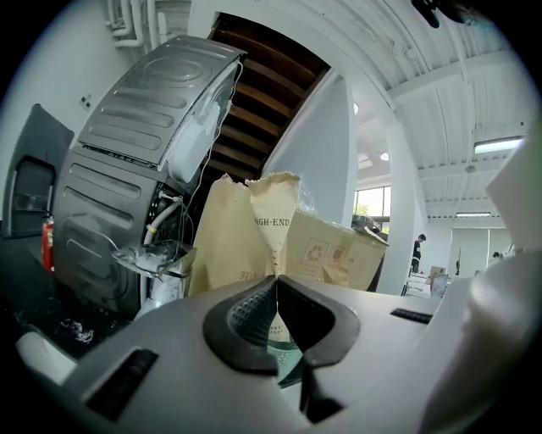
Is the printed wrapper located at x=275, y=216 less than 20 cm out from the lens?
Yes.
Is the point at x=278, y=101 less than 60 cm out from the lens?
No.
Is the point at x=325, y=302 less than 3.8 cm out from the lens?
No.
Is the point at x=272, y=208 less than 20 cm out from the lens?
Yes.
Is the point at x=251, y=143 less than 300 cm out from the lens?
Yes.
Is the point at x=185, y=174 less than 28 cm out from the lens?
No.
